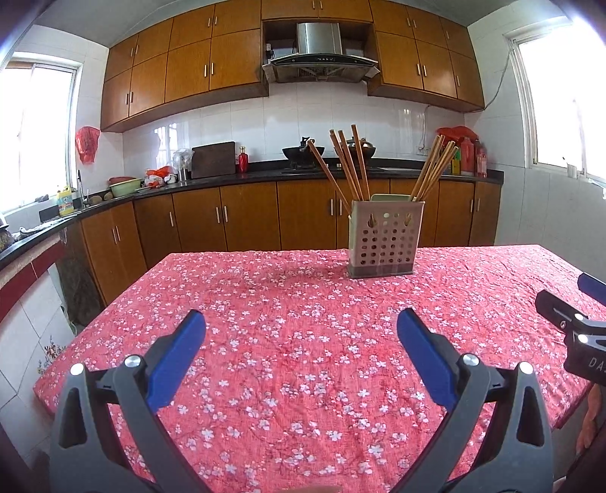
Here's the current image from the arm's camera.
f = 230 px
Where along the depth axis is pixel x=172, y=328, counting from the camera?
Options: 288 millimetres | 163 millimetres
288 millimetres
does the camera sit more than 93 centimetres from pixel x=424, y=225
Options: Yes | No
Yes
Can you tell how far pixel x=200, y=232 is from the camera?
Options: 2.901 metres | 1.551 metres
1.551 metres
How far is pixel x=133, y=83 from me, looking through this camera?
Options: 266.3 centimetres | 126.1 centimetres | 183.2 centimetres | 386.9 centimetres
126.1 centimetres
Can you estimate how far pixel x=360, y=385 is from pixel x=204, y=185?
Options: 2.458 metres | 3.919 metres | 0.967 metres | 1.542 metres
1.542 metres
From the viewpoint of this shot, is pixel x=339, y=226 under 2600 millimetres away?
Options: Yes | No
Yes
